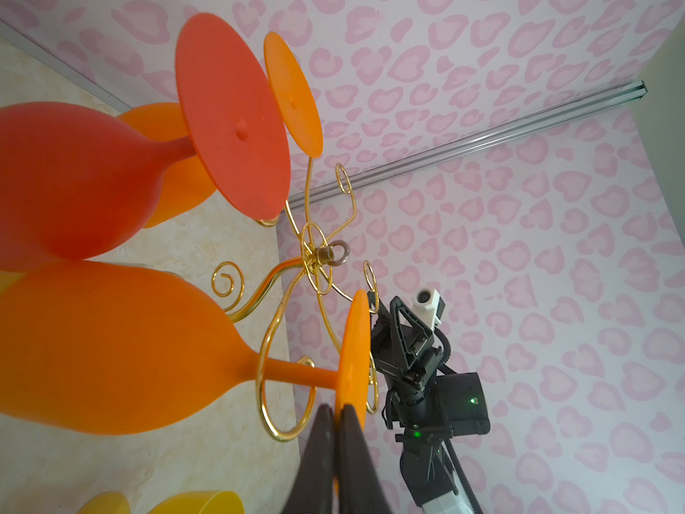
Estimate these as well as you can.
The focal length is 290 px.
Input: i need the depth for the rack at pixel 316,258
No need to be exact.
Output: 227 millimetres
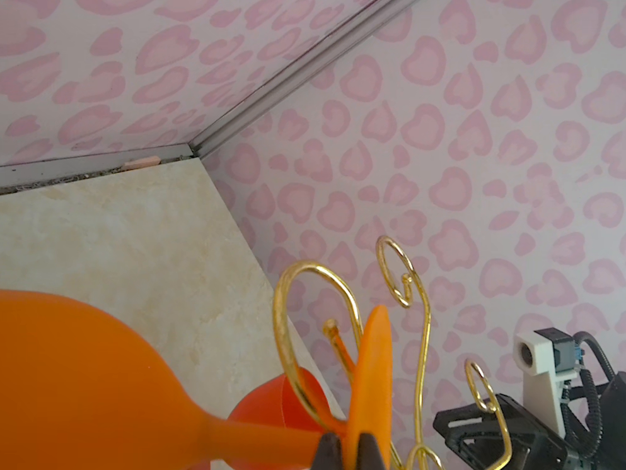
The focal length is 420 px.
Input: i need the depth for point 219,164
No need to be exact.
Output: 812 millimetres
